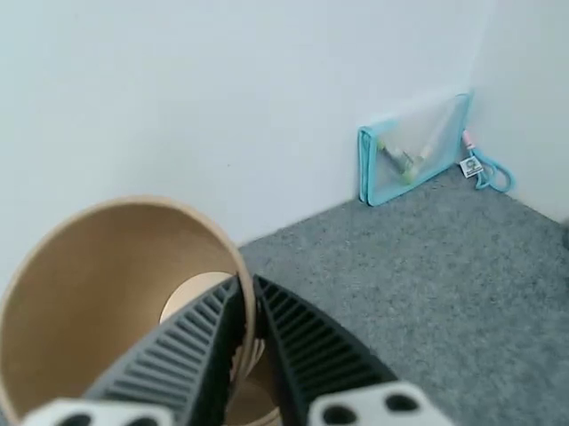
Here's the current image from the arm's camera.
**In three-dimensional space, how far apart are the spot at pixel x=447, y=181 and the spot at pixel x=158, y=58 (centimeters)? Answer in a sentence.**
The Euclidean distance from the spot at pixel x=447, y=181 to the spot at pixel x=158, y=58 measures 42.2cm.

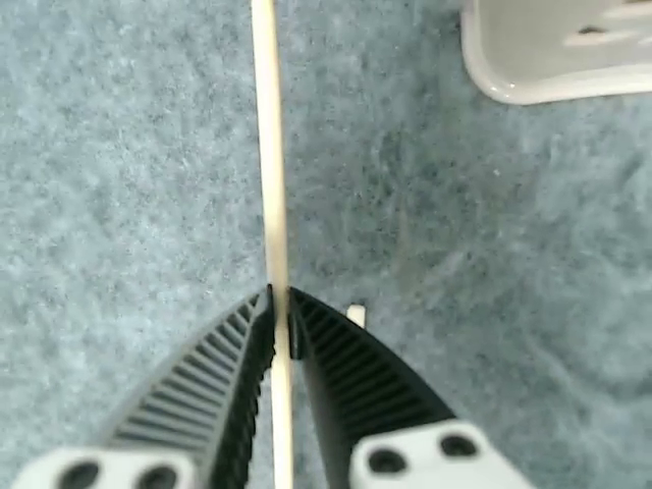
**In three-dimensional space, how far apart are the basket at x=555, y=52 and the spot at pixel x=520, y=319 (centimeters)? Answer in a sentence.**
The Euclidean distance from the basket at x=555, y=52 to the spot at pixel x=520, y=319 measures 8.2cm.

